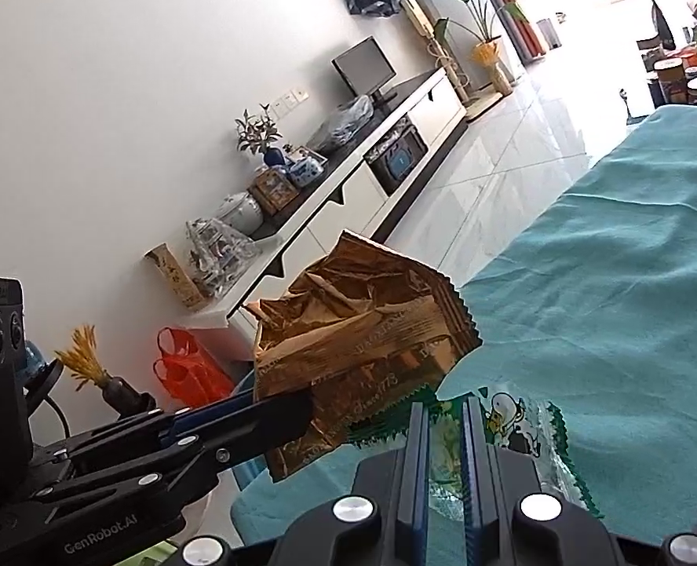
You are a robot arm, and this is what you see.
Of the point at (503, 38) and the point at (517, 147), the one in front from the camera's view is the point at (517, 147).
Straight-line distance, the point at (465, 90) to the point at (534, 155): 1.20 m.
Depth-wise, of the point at (51, 163) and the point at (494, 67), the nearer is the point at (51, 163).
From where the picture was taken, the point at (446, 124) is about 2.66 m away.
Looking at the point at (465, 90) and the point at (534, 155), the one further back is the point at (465, 90).
The real-world distance between the point at (446, 124) and the point at (51, 163) is approximately 2.08 m.
